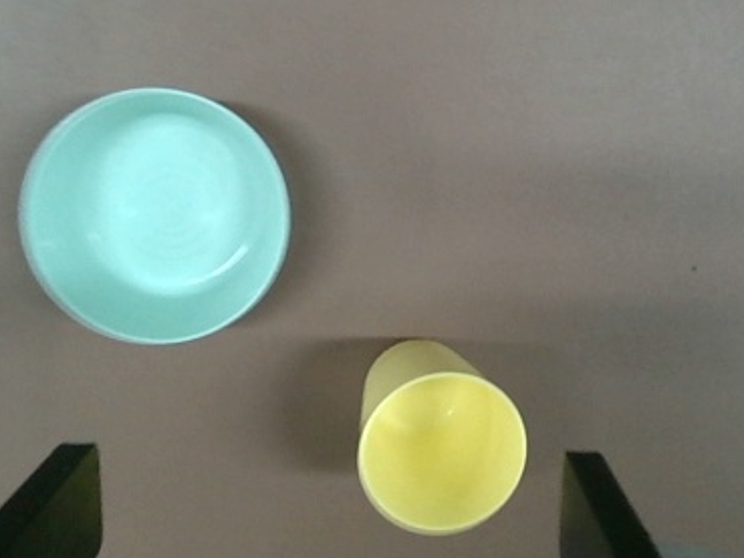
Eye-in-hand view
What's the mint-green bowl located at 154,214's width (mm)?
124 millimeters, roughly.
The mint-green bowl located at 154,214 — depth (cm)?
The mint-green bowl located at 154,214 sits about 40.1 centimeters away.
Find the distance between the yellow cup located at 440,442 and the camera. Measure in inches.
16.4 inches or so.
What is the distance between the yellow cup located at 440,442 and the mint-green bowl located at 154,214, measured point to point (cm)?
Roughly 19.3 centimeters.
